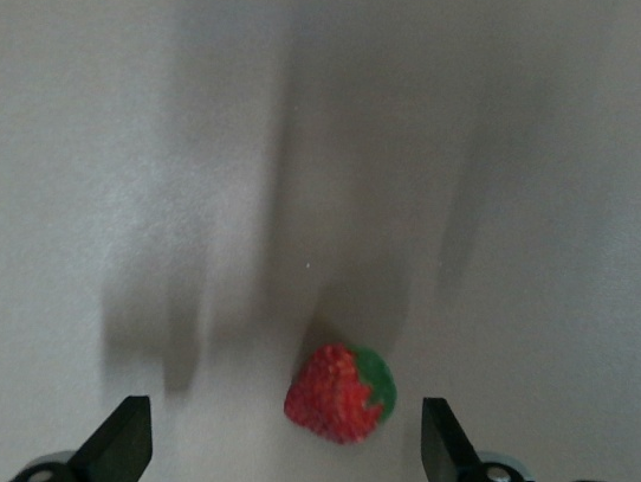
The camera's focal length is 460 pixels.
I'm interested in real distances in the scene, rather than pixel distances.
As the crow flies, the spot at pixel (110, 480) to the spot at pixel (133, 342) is 2 inches.
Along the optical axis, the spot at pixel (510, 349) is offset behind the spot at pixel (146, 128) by 1 inch.
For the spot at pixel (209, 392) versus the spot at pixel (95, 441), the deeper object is the spot at pixel (209, 392).
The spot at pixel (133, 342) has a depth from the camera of 6 inches.
